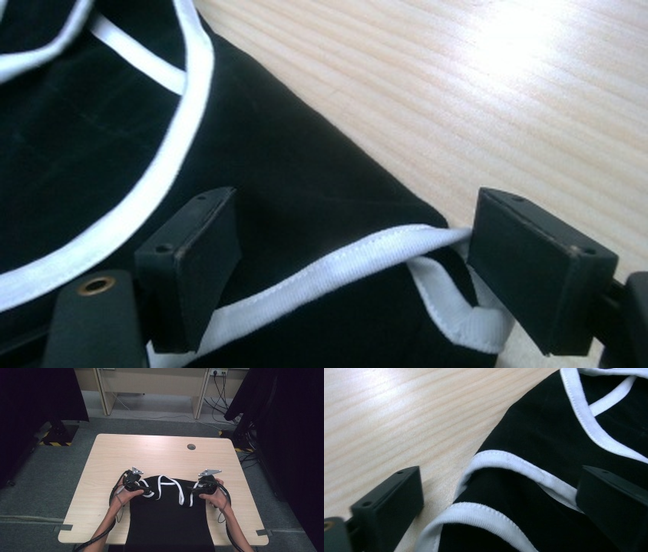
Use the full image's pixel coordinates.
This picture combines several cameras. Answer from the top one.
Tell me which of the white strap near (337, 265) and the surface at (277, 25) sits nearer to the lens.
The nearer one is the white strap near (337, 265).

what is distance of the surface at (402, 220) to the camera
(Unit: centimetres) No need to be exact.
I'd say 10 centimetres.

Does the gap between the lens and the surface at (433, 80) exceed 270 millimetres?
No

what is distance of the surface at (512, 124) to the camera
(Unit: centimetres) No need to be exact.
The surface at (512, 124) sits about 13 centimetres away.

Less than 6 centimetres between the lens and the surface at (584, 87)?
No

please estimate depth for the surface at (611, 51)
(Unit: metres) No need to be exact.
That's 0.15 metres.

